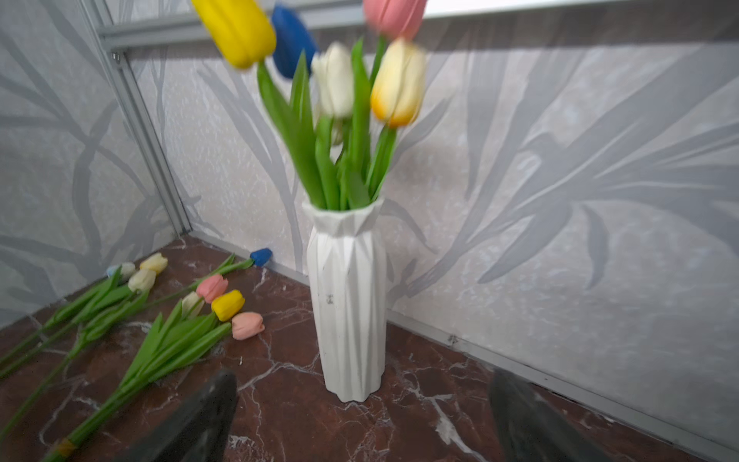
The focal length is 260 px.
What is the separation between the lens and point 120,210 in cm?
59.7

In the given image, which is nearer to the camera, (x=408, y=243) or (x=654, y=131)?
(x=654, y=131)

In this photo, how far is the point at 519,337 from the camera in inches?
14.50

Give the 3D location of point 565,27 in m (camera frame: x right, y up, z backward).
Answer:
(0.176, 0.164, -0.221)

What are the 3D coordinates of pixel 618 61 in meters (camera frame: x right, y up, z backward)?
(0.214, 0.133, -0.215)

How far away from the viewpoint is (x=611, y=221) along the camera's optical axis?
0.26m

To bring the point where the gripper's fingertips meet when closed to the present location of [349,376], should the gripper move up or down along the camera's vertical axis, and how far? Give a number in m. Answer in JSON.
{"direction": "down", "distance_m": 0.102}

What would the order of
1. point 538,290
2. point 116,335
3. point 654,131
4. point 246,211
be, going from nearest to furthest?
point 654,131 → point 538,290 → point 116,335 → point 246,211

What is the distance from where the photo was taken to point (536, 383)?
34.2 cm

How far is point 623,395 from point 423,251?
0.30 m

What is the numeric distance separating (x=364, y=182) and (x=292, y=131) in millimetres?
63

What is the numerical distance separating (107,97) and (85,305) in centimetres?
39.1

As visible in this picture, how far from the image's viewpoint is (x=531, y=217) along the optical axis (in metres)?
0.30

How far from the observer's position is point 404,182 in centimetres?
35.7

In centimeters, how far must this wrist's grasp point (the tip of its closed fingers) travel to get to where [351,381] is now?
23.4

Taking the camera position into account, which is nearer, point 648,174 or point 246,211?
point 648,174

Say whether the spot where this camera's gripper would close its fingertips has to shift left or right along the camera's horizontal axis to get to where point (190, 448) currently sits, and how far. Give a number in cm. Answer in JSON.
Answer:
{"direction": "left", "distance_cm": 4.5}

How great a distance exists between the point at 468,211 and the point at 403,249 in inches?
4.46

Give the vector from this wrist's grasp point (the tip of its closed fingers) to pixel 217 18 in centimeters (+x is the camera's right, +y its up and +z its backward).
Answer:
(-7.6, 15.9, -4.6)

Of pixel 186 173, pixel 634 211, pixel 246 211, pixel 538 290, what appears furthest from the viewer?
pixel 186 173

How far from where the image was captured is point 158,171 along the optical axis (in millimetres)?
622

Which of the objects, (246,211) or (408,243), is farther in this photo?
(246,211)

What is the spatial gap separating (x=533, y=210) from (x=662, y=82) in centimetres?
13.2

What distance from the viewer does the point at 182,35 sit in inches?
15.29

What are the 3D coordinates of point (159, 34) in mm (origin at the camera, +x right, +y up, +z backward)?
(-318, 296, -412)

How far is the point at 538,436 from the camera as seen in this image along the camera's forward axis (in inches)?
2.69

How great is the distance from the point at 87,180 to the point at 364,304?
0.66m
